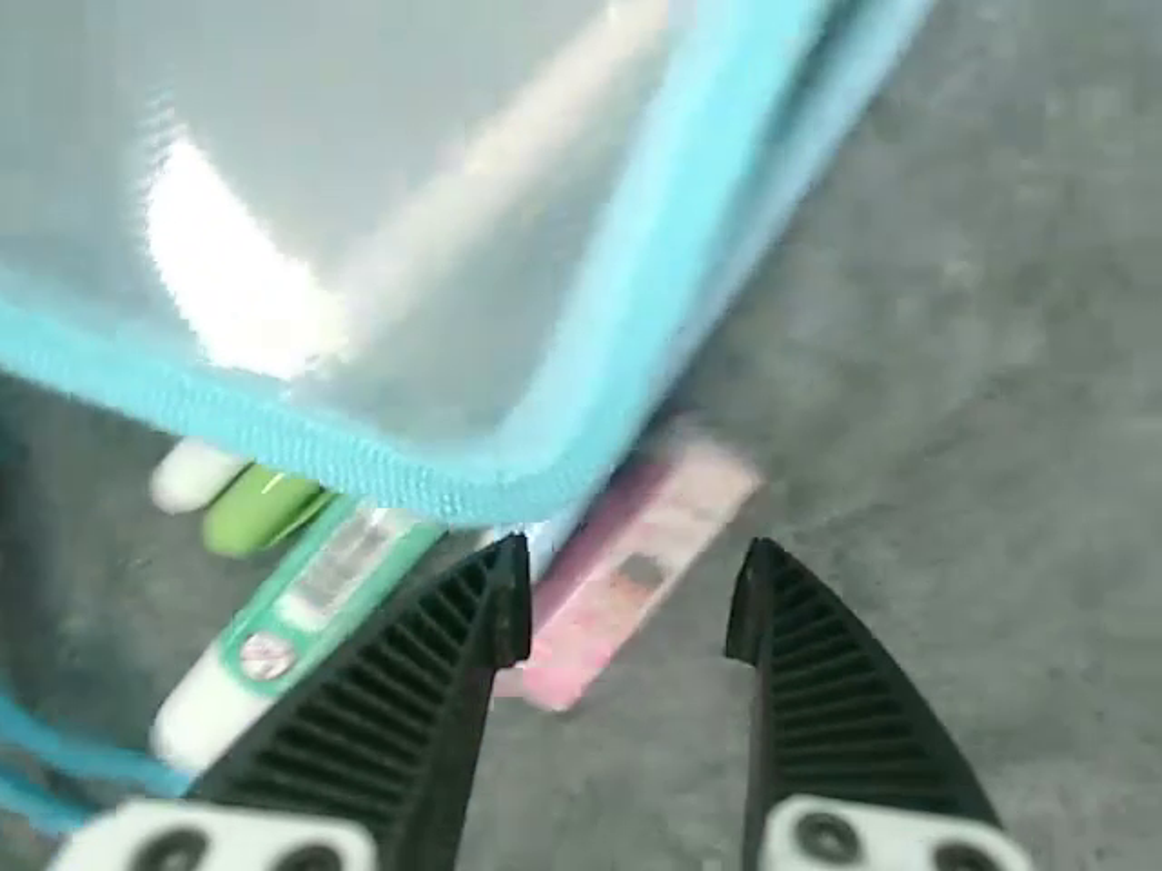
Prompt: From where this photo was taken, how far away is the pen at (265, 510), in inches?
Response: The pen at (265, 510) appears at a camera distance of 5.9 inches.

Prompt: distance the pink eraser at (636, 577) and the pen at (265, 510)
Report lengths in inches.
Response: The pink eraser at (636, 577) and the pen at (265, 510) sit about 2.7 inches from each other.

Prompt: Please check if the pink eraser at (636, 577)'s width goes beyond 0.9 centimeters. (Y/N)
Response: Y

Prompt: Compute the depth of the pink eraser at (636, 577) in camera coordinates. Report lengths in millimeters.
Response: The depth of the pink eraser at (636, 577) is 152 millimeters.

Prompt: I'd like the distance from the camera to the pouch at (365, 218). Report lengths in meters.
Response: The distance between the lens and the pouch at (365, 218) is 0.144 meters.

